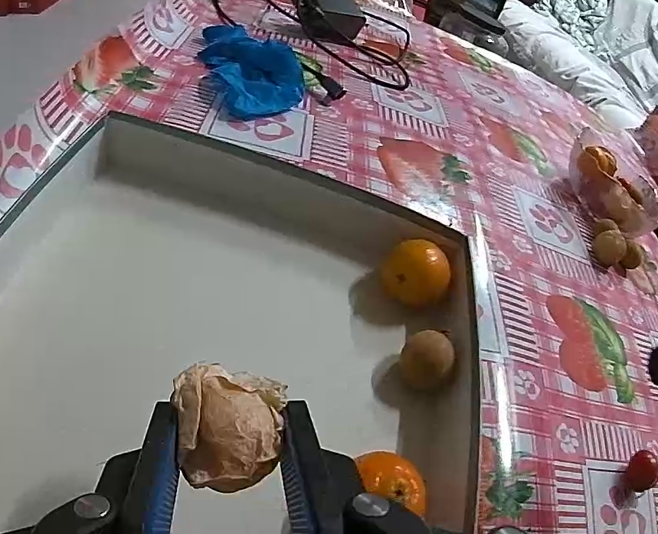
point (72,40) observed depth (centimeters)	139.6
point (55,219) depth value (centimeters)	19.8
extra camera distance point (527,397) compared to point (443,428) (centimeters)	4.4
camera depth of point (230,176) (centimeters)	23.8
